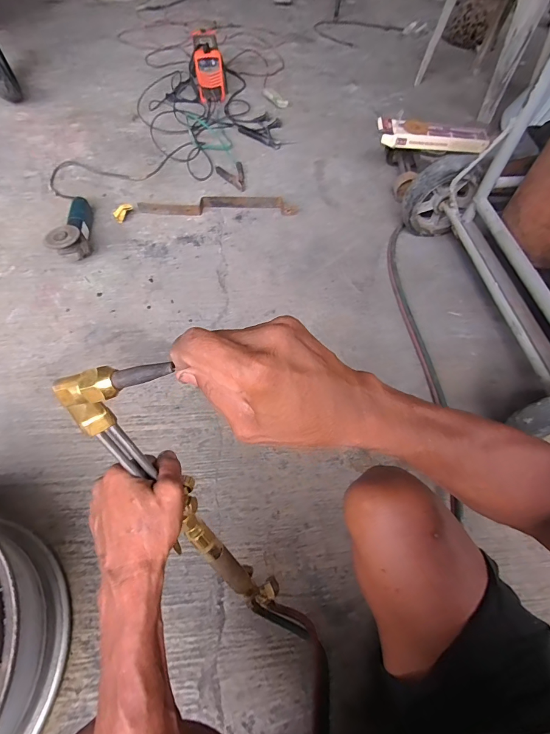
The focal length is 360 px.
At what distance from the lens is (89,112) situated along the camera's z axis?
5.017 feet

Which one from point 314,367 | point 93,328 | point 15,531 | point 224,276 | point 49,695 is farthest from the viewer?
point 224,276

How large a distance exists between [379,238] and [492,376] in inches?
21.35

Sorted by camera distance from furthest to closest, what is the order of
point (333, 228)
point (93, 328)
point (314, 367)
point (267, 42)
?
point (267, 42) > point (333, 228) > point (93, 328) > point (314, 367)

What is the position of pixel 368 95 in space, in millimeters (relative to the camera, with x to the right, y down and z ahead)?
(447, -1291, 1726)

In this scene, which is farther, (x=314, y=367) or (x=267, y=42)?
(x=267, y=42)

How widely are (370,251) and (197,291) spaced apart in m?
0.559

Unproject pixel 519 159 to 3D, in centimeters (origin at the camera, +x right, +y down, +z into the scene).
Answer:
(77.1, -65.4, 114.3)

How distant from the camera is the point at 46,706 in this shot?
56.1 cm

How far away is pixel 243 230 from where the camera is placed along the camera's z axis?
1.177m

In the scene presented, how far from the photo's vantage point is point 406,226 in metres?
1.170

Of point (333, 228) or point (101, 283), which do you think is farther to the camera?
point (333, 228)

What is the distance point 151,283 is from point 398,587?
0.935 m

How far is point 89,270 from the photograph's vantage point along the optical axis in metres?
1.057

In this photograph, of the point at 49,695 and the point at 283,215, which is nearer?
the point at 49,695

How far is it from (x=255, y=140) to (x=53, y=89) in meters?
1.004

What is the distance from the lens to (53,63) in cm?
179.0

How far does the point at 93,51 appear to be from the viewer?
1.884 metres

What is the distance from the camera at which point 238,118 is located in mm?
1552

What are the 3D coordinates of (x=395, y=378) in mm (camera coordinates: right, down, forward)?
(307, 29, 927)

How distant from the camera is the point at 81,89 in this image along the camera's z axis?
1.650 meters

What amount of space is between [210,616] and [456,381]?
72.9 centimetres

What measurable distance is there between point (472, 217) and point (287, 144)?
2.548 ft
